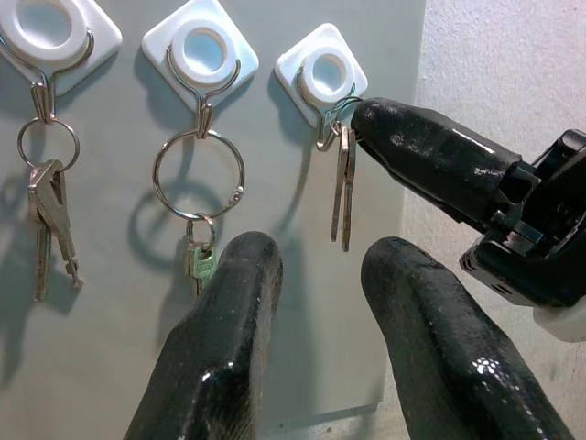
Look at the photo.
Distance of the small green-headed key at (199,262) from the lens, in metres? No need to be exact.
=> Roughly 0.18 metres from the viewpoint.
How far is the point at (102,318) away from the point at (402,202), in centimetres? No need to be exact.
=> 17 centimetres or so.
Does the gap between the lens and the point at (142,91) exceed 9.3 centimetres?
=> Yes.
